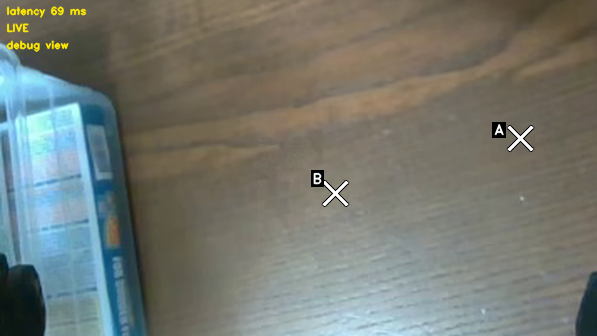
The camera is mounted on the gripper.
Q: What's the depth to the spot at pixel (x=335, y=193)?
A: 31.2 centimetres.
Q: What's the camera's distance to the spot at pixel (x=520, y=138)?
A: 28.5 centimetres.
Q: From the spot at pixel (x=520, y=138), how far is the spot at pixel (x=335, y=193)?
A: 10.5 centimetres.
